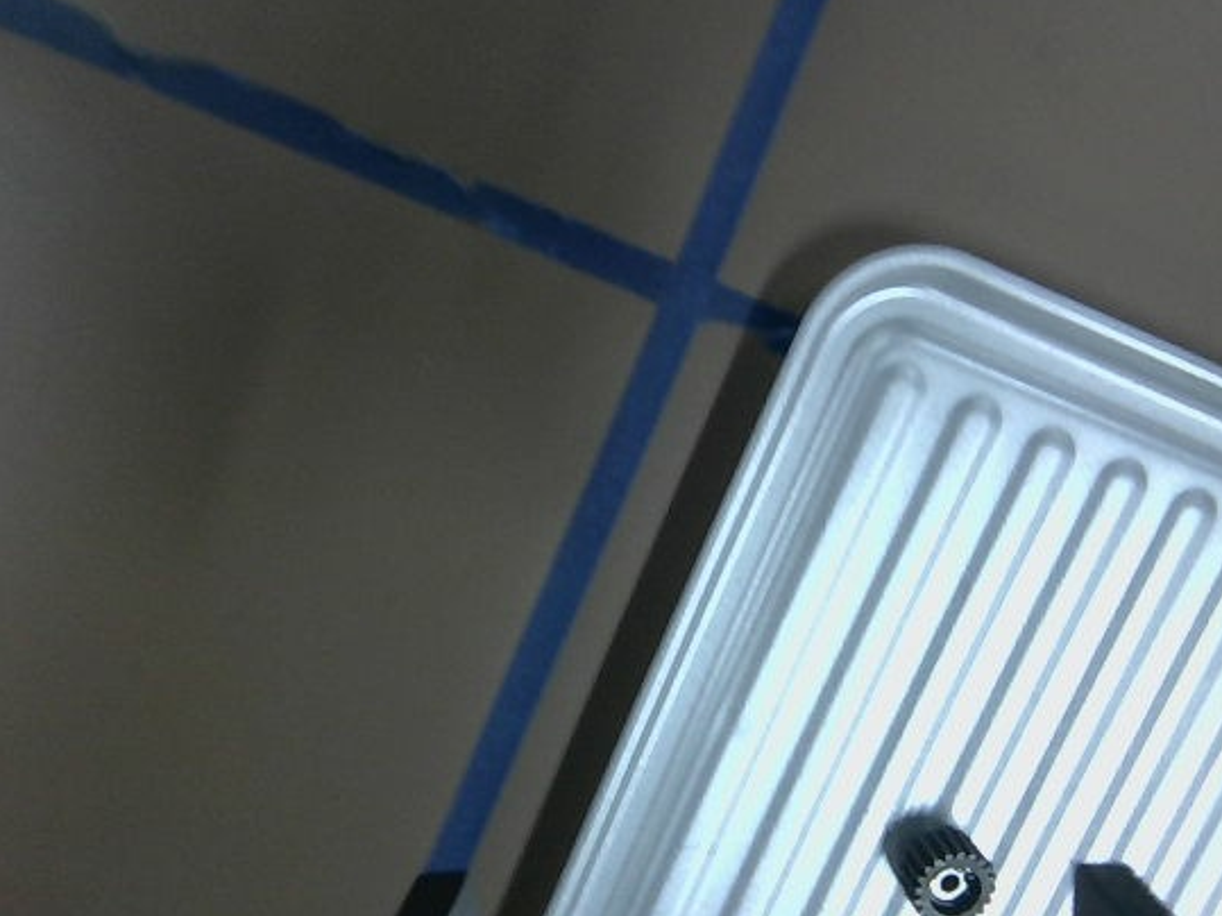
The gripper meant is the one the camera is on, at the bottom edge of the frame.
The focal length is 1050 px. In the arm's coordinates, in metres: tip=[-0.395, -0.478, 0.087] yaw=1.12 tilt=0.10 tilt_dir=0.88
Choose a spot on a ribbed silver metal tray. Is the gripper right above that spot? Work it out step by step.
Ribbed silver metal tray: at (1039, 581)
Going straight down, the gripper lands at: (700, 704)
Gap right in the picture ≈ 0.084 m
Gap up in the picture ≈ 0.027 m
Picture right, in the arm's axes = (cos(yaw), sin(yaw)) = (cos(1.12), sin(1.12)) = (0.436, 0.900)
Picture up, in the arm's axes = (-sin(yaw), cos(yaw)) = (-0.900, 0.436)
Move = gap right * picture right + gap up * picture up = 0.084 * (0.436, 0.900) + 0.027 * (-0.900, 0.436) = (0.012, 0.087) m
Goal = tip + move = (-0.395, -0.478) + (0.012, 0.087) = (-0.383, -0.391) m
Length of the move = sqrt(0.012^2 + 0.087^2) = 0.088 m
Lined up (within 0.02 m)? 0.088 >= 0.02, so no
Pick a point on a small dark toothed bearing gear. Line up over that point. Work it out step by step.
Small dark toothed bearing gear: at (948, 880)
Going straight down, the gripper lands at: (700, 704)
Gap right in the picture ≈ 0.061 m
Gap up in the picture ≈ -0.048 m
Picture right, in the arm's axes = (cos(yaw), sin(yaw)) = (cos(1.12), sin(1.12)) = (0.436, 0.900)
Picture up, in the arm's axes = (-sin(yaw), cos(yaw)) = (-0.900, 0.436)
Move = gap right * picture right + gap up * picture up = 0.061 * (0.436, 0.900) + (-0.048) * (-0.900, 0.436) = (0.070, 0.034) m
Goal = tip + move = (-0.395, -0.478) + (0.070, 0.034) = (-0.325, -0.444) m
Length of the move = sqrt(0.070^2 + 0.034^2) = 0.078 m
Lined up already (within 0.02 m)? 0.078 >= 0.02, so no
